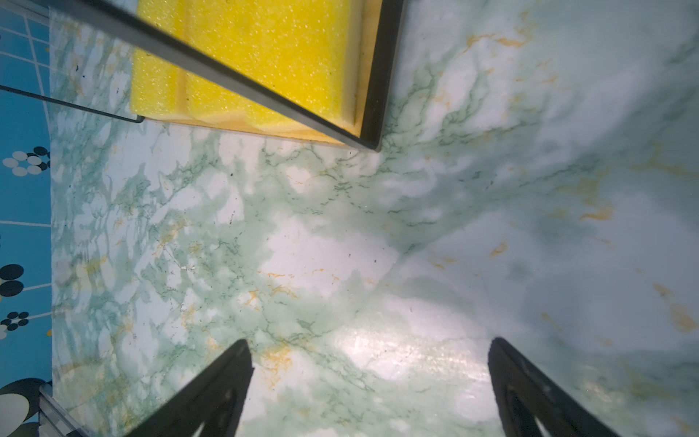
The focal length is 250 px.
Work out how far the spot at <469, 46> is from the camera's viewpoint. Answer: Approx. 4.8 inches
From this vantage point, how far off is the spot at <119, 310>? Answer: Approx. 12.3 inches
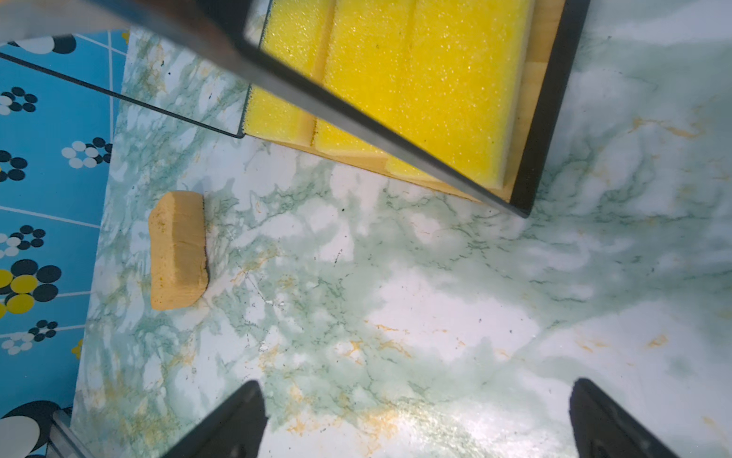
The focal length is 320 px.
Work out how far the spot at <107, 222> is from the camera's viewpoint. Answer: Approx. 23.2 inches
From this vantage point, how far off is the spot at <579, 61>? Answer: Approx. 6.0 inches
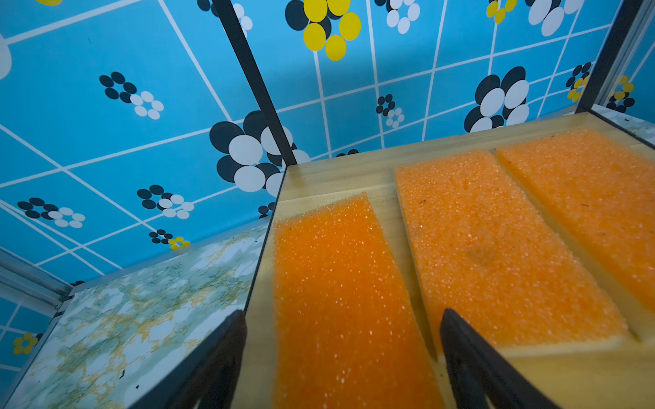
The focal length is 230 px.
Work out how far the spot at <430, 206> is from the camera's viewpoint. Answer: Approx. 5.6 inches
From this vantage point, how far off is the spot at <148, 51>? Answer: Approx. 11.8 inches
